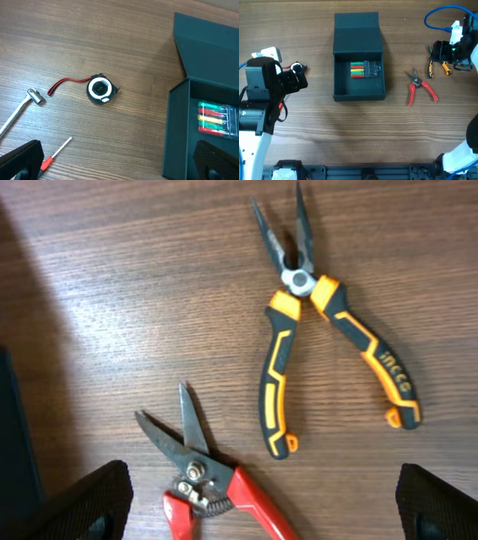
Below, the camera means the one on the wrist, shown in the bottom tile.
Tell me the horizontal and vertical moves to align the end effector with the orange-black pliers near (353, 331).
5.0cm to the right and 0.9cm up
How much space is there between your fingertips and the red snips near (214, 474)?
13.4cm
How far forward of the tool tip is the orange-black pliers near (353, 331), along the tool axis?
10.2cm
